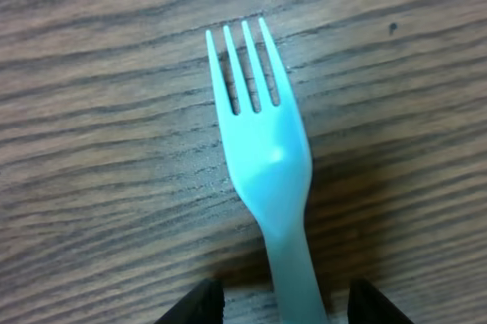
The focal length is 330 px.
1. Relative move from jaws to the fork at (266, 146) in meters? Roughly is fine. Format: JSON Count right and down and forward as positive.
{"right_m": 0.00, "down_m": -0.04, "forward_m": 0.02}
